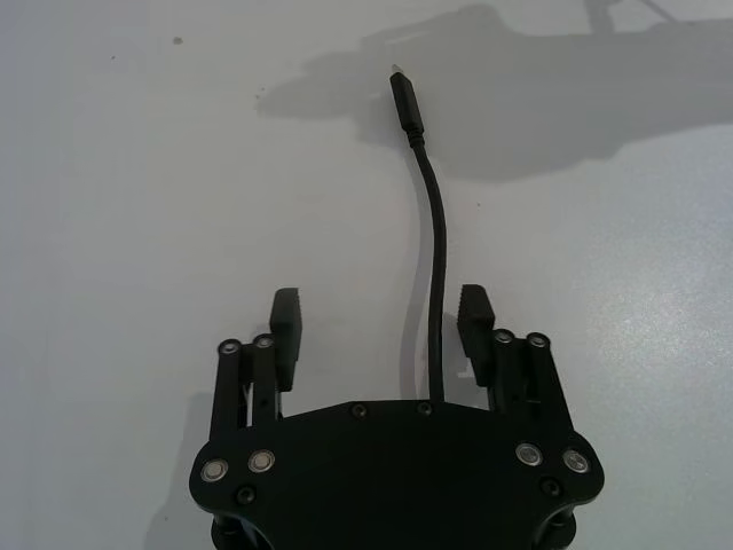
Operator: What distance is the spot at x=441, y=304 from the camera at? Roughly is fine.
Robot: ~182 millimetres
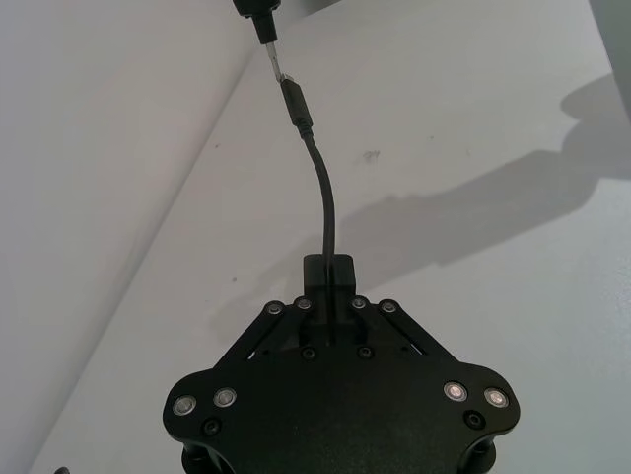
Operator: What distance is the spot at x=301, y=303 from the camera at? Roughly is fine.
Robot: ~155 millimetres
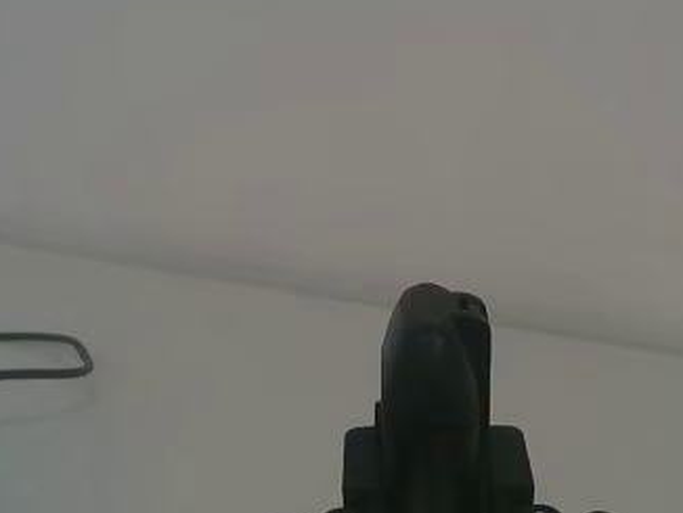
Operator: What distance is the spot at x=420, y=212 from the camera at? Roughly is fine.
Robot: ~579 millimetres
